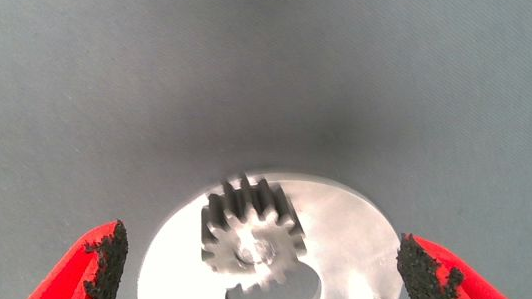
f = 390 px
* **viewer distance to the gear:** 5.5 inches
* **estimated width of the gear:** 1.5 inches
